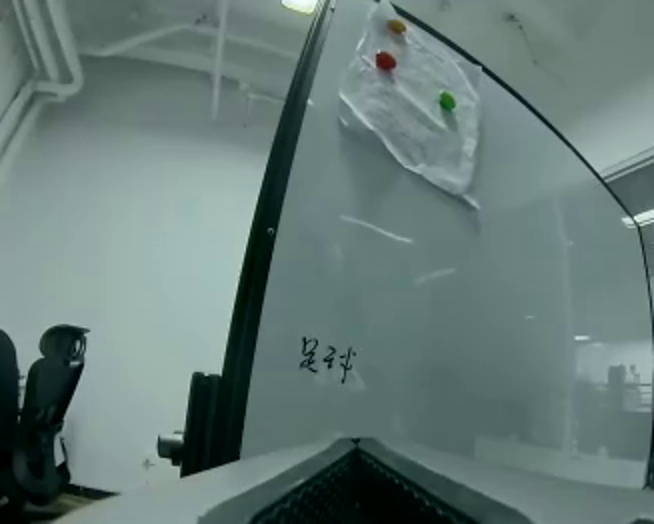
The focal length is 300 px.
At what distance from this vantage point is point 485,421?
10.86 inches

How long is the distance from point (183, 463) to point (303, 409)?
93mm

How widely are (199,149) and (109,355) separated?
1.656 m

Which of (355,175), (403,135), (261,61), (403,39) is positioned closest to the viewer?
(355,175)

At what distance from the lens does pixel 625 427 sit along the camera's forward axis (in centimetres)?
43.9

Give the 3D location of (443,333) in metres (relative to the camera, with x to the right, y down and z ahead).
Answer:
(0.116, 0.071, 0.281)

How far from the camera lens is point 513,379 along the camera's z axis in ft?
1.010

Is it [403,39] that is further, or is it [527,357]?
[403,39]

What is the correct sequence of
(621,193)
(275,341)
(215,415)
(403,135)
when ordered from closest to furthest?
1. (215,415)
2. (275,341)
3. (403,135)
4. (621,193)

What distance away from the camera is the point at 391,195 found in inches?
11.70

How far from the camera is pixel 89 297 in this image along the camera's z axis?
1727mm

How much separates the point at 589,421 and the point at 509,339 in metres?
0.302

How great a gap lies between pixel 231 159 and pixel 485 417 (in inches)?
100.33

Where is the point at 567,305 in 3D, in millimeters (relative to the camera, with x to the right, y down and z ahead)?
(392, 64, 401)

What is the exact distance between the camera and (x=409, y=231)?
0.295 meters

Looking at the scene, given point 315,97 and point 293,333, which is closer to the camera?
point 293,333

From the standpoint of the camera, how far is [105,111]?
207.7 cm

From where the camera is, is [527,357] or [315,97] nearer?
[315,97]

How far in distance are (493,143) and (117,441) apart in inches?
92.75

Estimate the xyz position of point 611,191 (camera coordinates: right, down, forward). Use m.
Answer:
(0.832, -0.235, 0.669)

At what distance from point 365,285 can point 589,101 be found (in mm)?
2733

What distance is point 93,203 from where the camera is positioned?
6.198ft

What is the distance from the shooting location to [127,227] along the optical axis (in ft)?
6.398
